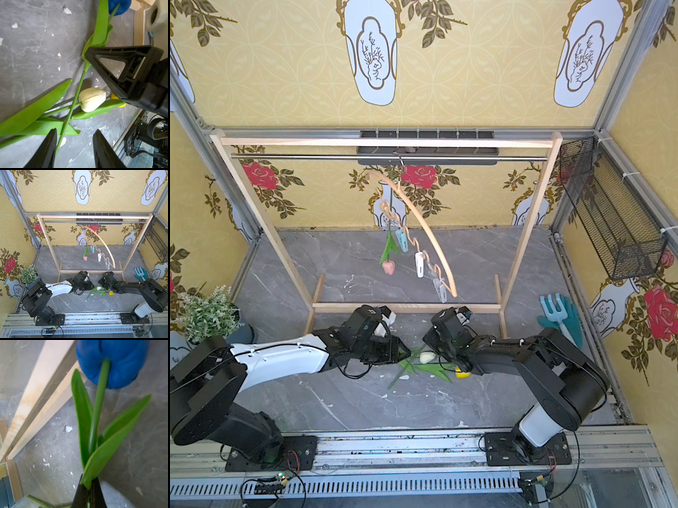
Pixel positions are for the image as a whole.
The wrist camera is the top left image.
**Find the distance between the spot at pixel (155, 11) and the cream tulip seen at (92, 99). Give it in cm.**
Somewhere around 13.2 cm.

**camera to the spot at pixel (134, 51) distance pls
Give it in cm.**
11.3 cm.

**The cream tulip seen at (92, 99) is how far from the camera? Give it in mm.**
Approximately 148 mm.

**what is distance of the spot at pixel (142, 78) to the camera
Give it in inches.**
Around 4.2 in.

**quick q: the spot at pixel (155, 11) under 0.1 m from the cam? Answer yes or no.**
No

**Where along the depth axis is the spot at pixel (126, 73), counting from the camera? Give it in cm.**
Estimated at 11.3 cm.

